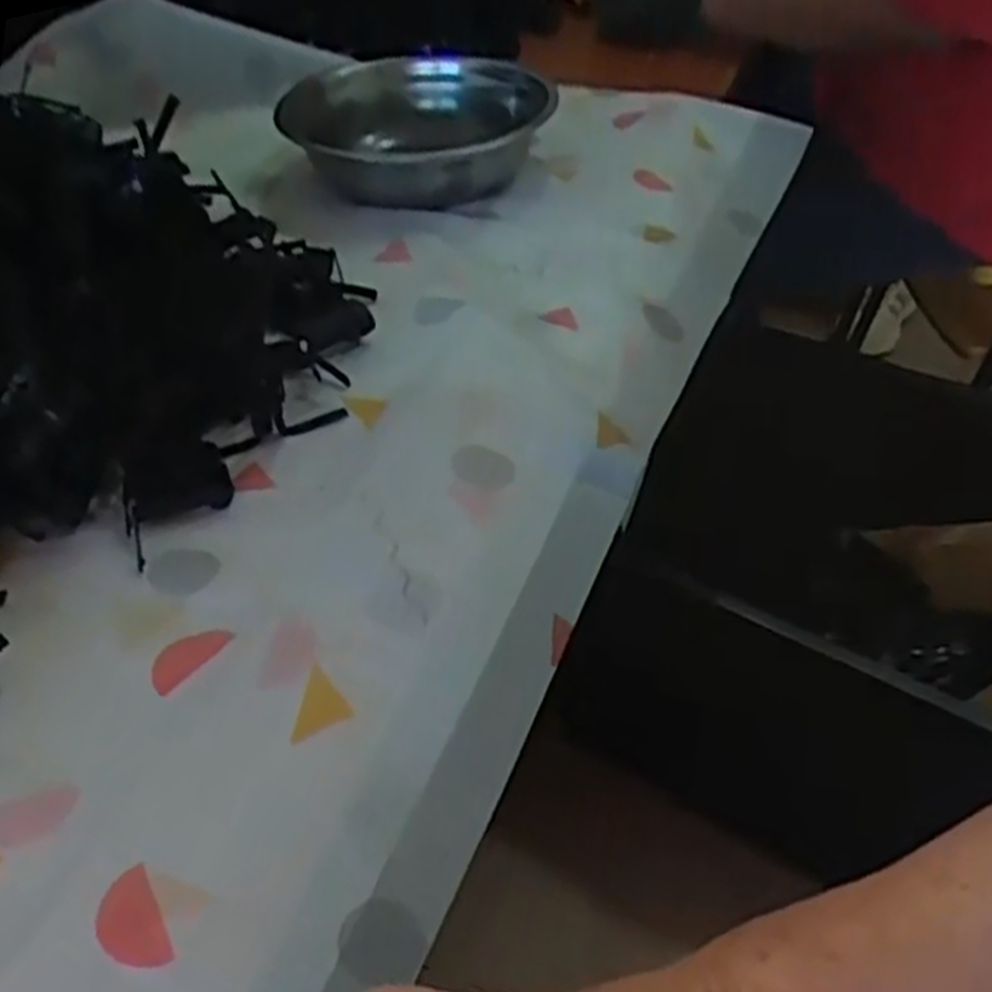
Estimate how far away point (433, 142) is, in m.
0.746
